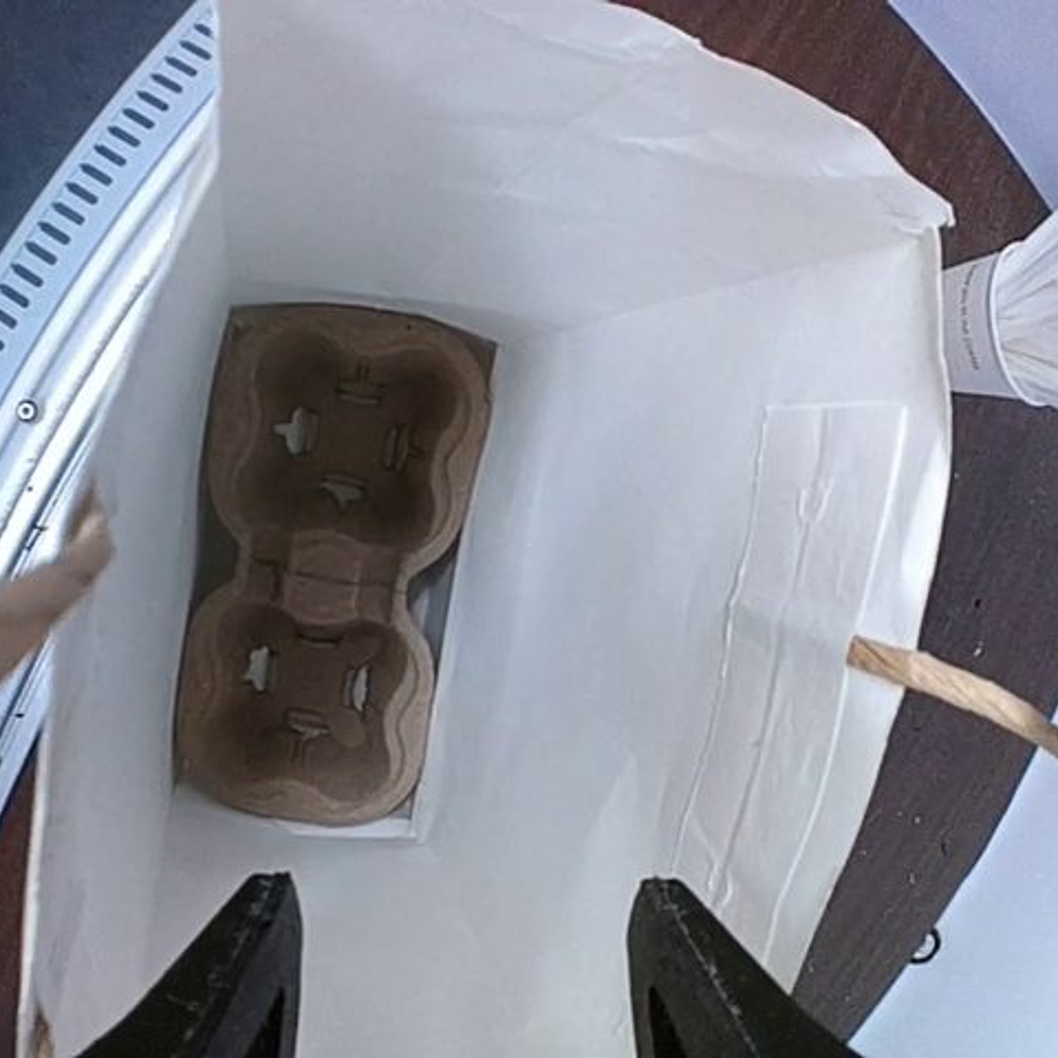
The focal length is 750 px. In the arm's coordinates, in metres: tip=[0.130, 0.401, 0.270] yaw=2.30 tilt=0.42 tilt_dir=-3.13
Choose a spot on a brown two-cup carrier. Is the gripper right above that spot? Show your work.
Brown two-cup carrier: pixel (322, 563)
Where the gripper would land: (313, 609)
Error right in the image ≈ 0.005 m
Error up in the image ≈ 0.019 m
Image right, in the arm's axes = (cos(yaw), sin(yaw)) = (cos(2.30), sin(2.30)) = (-0.666, 0.746)
Image up, in the arm's axes = (-sin(yaw), cos(yaw)) = (-0.746, -0.666)
Move = error right * image right + error up * image up = 0.005 * (-0.666, 0.746) + 0.019 * (-0.746, -0.666) = (-0.018, -0.009) m
Target = tip + move = (0.130, 0.401) + (-0.018, -0.009) = (0.112, 0.392) m
Length of the move = sqrt((-0.018)^2 + (-0.009)^2) = 0.02012 m
Lined up (within 0.02 m)? 0.02012 >= 0.02, so no
